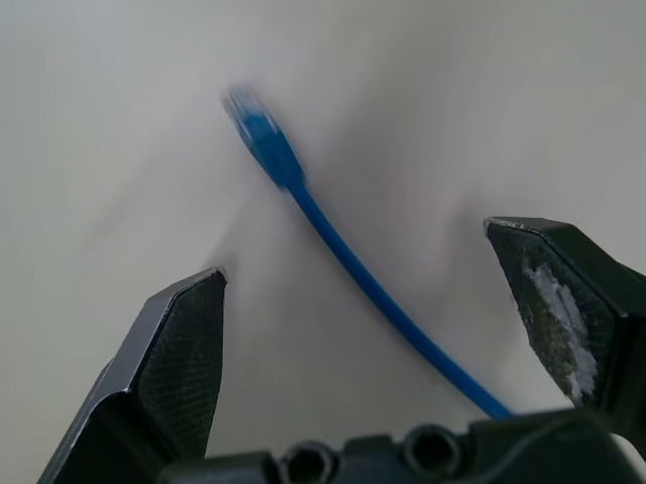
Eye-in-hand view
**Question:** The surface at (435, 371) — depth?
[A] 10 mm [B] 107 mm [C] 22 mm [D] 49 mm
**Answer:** [B]

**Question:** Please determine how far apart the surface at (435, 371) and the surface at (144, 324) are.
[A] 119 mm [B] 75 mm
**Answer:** [B]

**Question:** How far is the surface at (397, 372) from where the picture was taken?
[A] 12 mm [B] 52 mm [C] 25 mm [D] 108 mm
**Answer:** [D]

